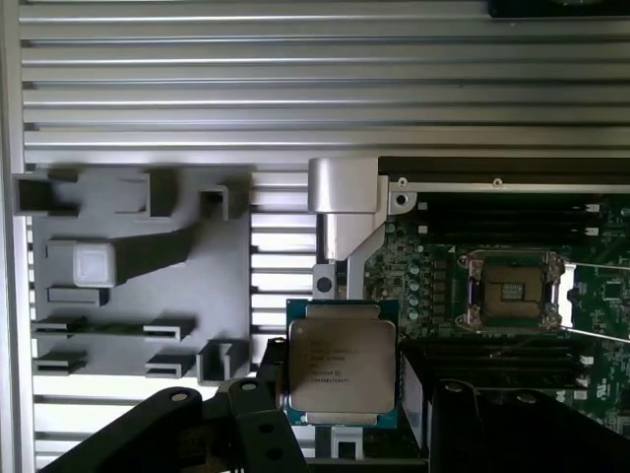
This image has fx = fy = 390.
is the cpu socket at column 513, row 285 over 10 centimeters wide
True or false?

False

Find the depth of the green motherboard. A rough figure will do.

Approx. 35 centimeters

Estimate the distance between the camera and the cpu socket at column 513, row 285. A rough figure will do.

Approx. 35 centimeters

